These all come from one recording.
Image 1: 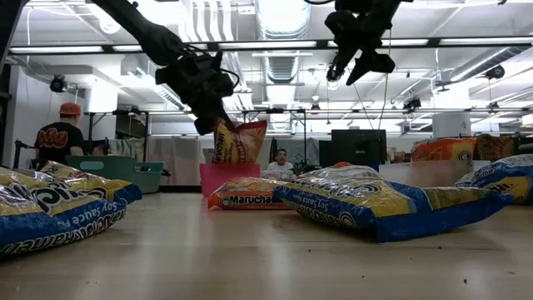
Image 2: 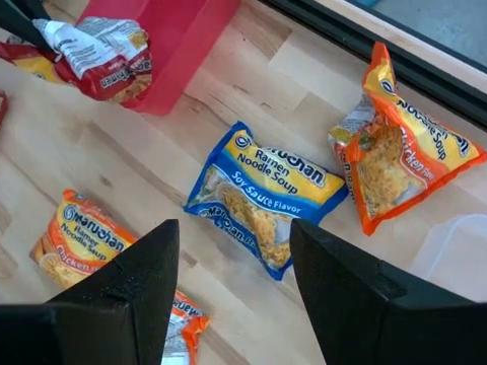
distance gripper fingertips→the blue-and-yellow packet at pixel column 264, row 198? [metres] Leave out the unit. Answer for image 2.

0.204

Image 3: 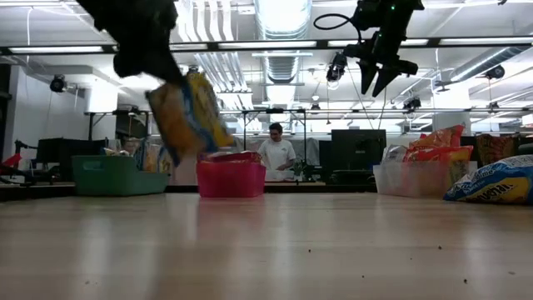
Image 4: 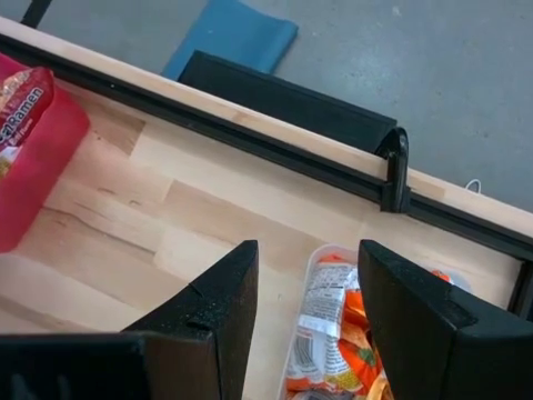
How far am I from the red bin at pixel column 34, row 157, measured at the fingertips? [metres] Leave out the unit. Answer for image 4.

0.341

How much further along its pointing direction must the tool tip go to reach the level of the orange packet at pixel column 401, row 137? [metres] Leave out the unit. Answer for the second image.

0.155

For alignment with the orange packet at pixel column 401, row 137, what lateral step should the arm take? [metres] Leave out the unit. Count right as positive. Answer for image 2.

0.137

